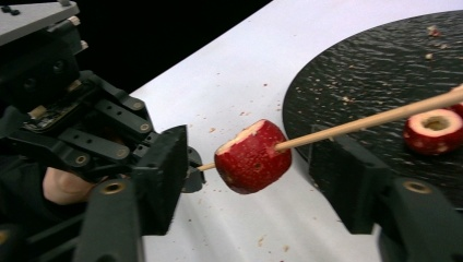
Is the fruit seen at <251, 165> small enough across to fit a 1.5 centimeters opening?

no

